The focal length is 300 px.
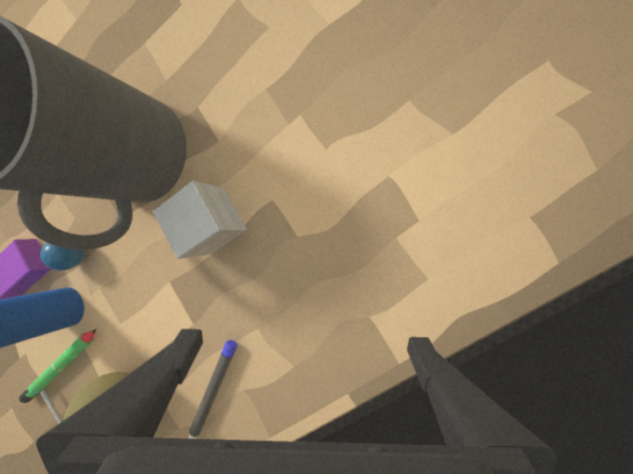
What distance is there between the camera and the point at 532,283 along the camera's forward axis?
0.182m

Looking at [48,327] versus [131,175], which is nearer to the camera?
[131,175]

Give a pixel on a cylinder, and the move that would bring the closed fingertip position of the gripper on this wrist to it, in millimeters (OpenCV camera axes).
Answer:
(39,314), offset (-222, 22, 123)

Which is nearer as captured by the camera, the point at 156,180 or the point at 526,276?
the point at 526,276

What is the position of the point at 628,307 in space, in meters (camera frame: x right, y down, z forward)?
(0.690, 0.157, 0.654)

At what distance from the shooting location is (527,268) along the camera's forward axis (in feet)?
0.598

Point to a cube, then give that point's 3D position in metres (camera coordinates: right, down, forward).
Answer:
(199, 219), at (-0.078, -0.011, 0.196)

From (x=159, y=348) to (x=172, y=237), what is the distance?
0.381 ft

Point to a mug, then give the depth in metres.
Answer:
(79, 137), 0.162 metres

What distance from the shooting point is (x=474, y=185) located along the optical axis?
7.42 inches

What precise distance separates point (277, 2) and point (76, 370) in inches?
14.39

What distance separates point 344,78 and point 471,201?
0.396 feet

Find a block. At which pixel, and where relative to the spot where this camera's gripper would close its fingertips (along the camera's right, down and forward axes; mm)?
(20,267), offset (-264, -14, 150)

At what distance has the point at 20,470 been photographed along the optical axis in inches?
11.99

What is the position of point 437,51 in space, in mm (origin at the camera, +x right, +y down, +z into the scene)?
(78, -120, 191)

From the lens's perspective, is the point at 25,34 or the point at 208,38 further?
the point at 208,38

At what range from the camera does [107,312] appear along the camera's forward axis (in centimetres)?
26.8

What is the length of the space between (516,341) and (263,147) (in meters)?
0.888

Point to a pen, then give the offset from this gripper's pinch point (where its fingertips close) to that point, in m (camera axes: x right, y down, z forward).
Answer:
(213, 389), offset (-0.077, 0.079, 0.114)

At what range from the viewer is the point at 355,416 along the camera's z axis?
94.7 cm

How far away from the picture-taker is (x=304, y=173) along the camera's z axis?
0.711ft

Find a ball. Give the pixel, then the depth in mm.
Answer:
(61, 257), 248 mm

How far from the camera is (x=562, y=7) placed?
0.173 metres
